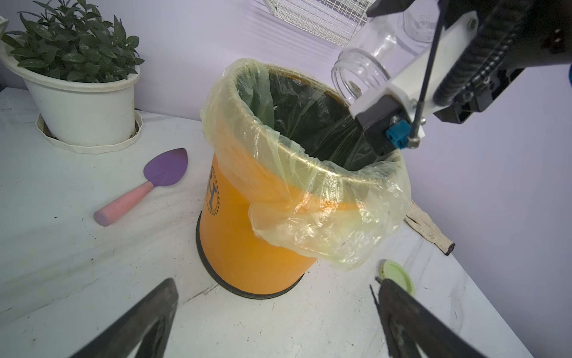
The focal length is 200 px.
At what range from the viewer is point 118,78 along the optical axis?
0.34m

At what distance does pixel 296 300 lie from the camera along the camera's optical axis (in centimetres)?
35.1

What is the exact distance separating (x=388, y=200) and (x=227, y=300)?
27.5 centimetres

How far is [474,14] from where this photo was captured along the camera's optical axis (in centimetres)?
12.1

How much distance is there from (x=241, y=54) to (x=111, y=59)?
29.0 centimetres

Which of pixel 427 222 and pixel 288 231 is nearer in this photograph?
pixel 288 231

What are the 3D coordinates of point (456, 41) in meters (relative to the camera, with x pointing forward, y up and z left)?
(0.124, 0.079, -0.109)

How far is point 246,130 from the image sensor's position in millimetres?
172

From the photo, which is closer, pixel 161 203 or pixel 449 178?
pixel 161 203

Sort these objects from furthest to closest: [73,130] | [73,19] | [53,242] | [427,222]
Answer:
[427,222] → [73,130] → [73,19] → [53,242]

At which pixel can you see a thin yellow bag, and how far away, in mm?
[324,217], 155 mm

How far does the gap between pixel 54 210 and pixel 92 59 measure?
0.726 ft

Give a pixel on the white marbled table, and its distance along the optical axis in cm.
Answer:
(62, 263), 26.8 cm

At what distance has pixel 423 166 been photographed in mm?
757

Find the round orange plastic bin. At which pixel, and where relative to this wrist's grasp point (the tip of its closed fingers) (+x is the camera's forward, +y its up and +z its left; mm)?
(247,242), offset (149, -25, 42)

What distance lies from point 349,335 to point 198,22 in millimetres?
669

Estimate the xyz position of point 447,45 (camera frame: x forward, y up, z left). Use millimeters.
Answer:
(126, 77, -104)

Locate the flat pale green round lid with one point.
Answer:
(396,274)

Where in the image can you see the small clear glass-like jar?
[361, 71]

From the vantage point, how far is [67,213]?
0.31m

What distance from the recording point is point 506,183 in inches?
22.29

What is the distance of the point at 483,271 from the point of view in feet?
1.93
